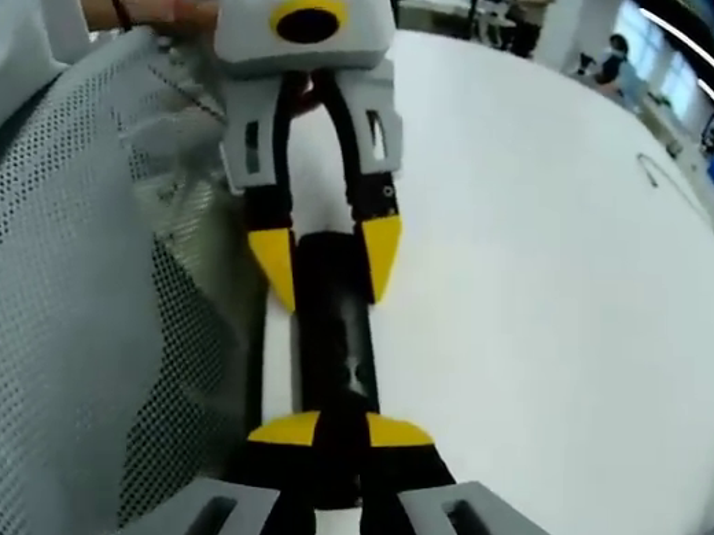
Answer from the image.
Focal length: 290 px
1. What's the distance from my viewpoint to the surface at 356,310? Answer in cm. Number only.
14.9
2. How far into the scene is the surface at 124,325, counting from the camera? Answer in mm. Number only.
120
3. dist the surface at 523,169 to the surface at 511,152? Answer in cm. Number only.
2.6
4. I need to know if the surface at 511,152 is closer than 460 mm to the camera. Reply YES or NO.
YES
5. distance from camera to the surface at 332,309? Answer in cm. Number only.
14.6
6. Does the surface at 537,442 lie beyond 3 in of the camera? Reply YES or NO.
YES
